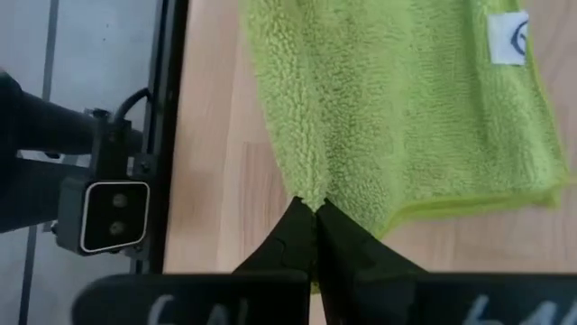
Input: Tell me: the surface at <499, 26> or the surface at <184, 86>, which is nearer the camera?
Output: the surface at <499, 26>
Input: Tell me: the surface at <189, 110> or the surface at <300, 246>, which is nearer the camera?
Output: the surface at <300, 246>
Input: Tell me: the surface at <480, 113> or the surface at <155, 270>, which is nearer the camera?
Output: the surface at <480, 113>
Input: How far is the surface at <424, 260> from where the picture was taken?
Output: 16.0 centimetres
